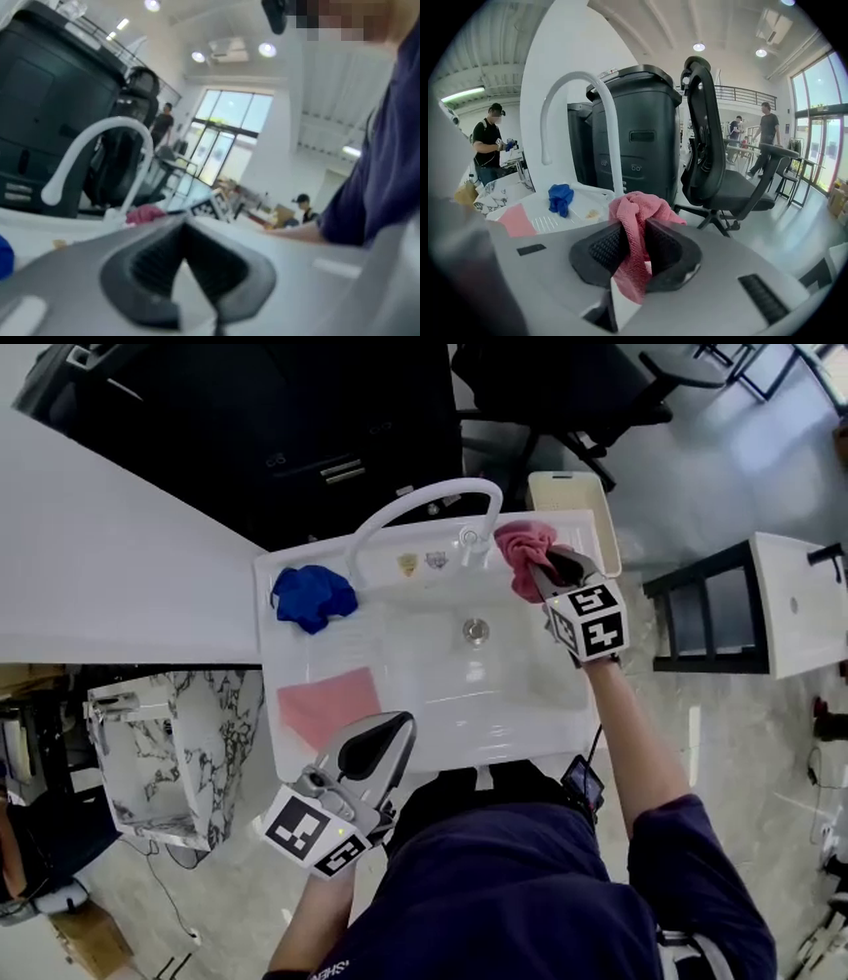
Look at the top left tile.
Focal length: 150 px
Is the point at (197, 88) more remote from the camera than the point at (266, 135)?
yes
Is the point at (314, 201) more remote from the camera than the point at (233, 79)?
no
Is the point at (276, 79) more remote from the camera than the point at (104, 148)?
yes
dist the point at (314, 201) to the point at (197, 88)? Answer in a sentence.
My estimate is 20.1ft.
From where this photo was taken, how far away is the point at (201, 150)? Answer in a sentence.
The camera is 19.0ft from the point at (201, 150).
